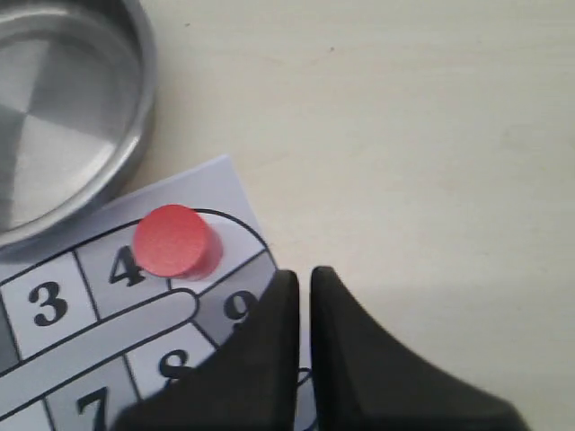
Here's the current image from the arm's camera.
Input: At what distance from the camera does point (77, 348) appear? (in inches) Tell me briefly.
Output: About 9.7 in from the camera.
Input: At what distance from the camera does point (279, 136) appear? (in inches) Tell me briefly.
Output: About 10.8 in from the camera.
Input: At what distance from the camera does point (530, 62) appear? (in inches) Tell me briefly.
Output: About 11.3 in from the camera.
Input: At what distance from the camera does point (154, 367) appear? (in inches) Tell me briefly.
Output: About 9.6 in from the camera.
